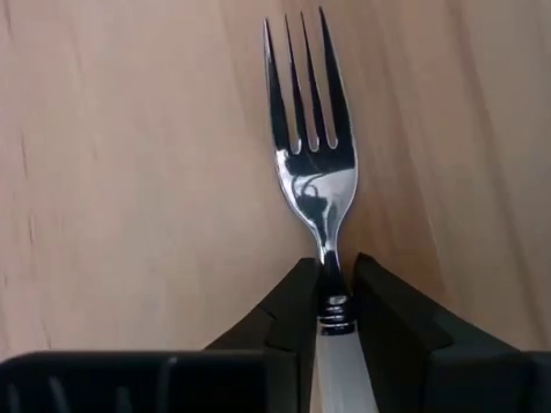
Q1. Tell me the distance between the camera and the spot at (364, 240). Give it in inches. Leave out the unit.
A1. 4.1

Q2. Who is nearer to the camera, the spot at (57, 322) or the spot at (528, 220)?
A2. spot at (528, 220)

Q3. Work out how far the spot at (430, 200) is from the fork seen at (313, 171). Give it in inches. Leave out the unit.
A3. 1.3

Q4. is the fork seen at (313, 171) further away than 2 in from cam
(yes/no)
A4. Yes.

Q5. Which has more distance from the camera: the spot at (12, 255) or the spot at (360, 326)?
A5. spot at (12, 255)

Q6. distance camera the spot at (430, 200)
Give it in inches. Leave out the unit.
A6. 4.0

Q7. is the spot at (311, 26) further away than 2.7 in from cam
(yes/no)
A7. Yes.

